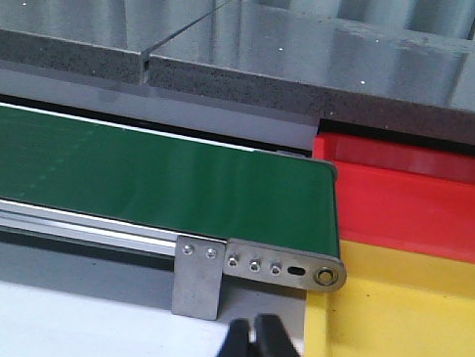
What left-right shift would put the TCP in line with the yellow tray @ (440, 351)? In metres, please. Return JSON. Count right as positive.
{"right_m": 0.133}

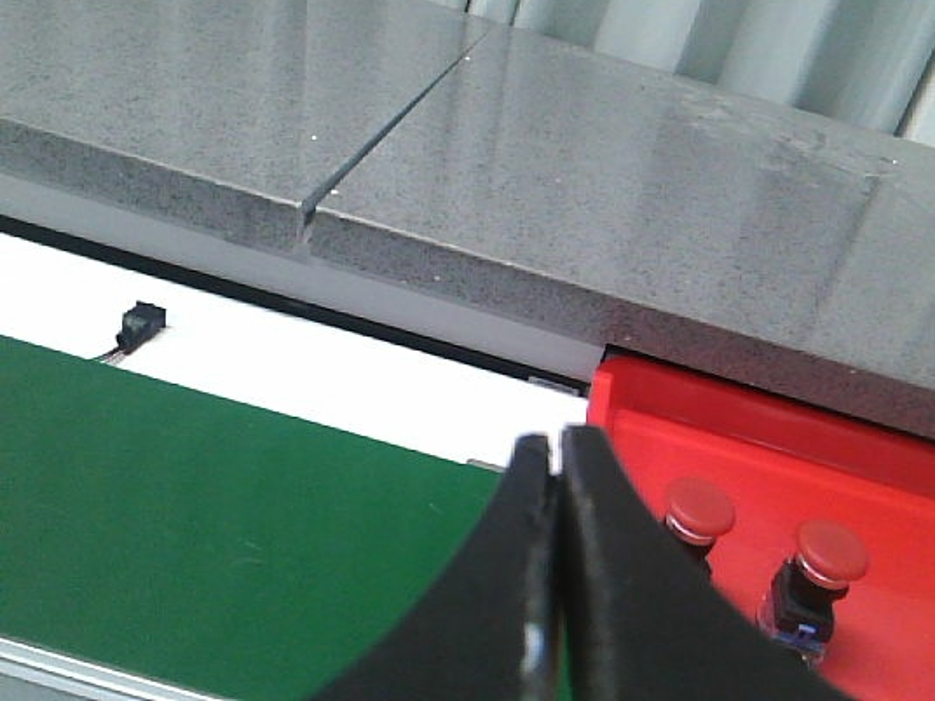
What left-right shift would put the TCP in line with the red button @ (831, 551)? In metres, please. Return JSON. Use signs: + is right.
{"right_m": 0.133}

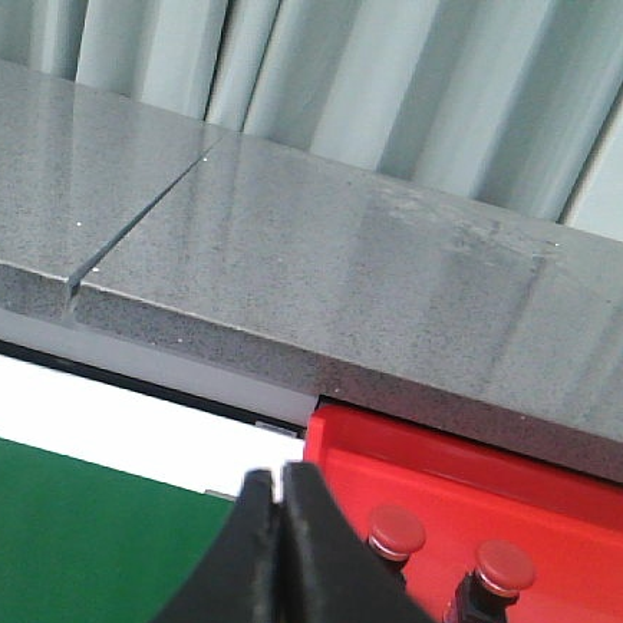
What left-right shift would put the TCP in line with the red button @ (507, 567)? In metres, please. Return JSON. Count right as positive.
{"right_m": 0.135}

